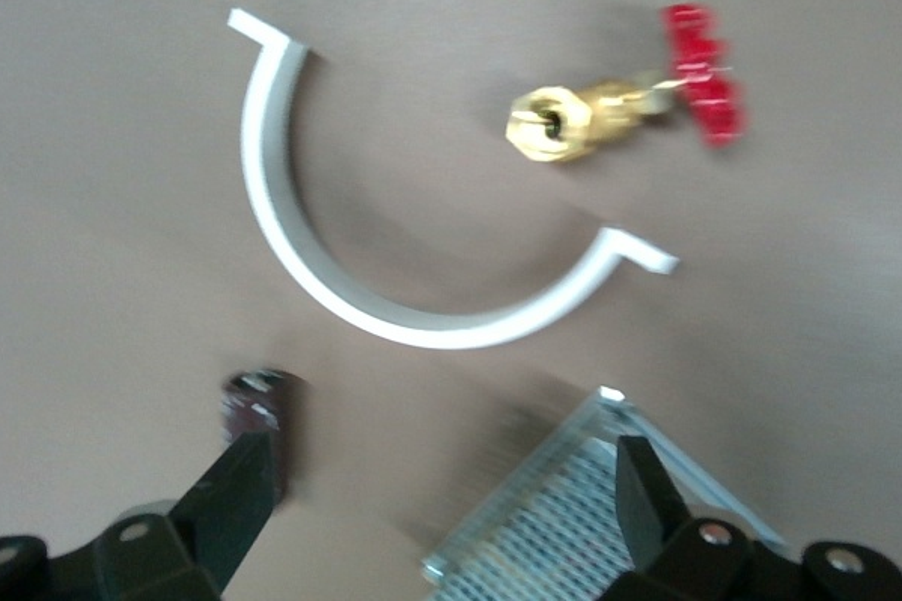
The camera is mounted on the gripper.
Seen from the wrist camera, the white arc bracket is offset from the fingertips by 7.8 centimeters to the left.
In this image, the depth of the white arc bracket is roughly 24.2 centimeters.
